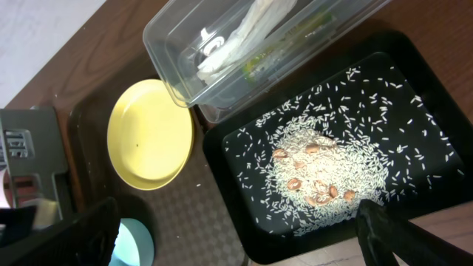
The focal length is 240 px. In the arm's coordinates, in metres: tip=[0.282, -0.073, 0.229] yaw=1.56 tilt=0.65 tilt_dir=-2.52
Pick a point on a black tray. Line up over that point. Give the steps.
Black tray: pixel (386, 50)
Spot straight below the gripper: (309, 173)
Gap right in the picture ≈ 0.091 m
Gap up in the picture ≈ 0.145 m
Picture right, in the arm's axes = (cos(yaw), sin(yaw)) = (cos(1.56), sin(1.56)) = (0.011, 1.000)
Picture up, in the arm's axes = (-sin(yaw), cos(yaw)) = (-1.000, 0.011)
Move = gap right * picture right + gap up * picture up = 0.091 * (0.011, 1.000) + 0.145 * (-1.000, 0.011) = (-0.144, 0.093) m
Target = tip + move = (0.282, -0.073) + (-0.144, 0.093) = (0.138, 0.020) m
Distance to move = sqrt((-0.144)^2 + 0.093^2) = 0.171 m
Lined up to begin with (within 0.02 m)? 0.171 >= 0.02, so no
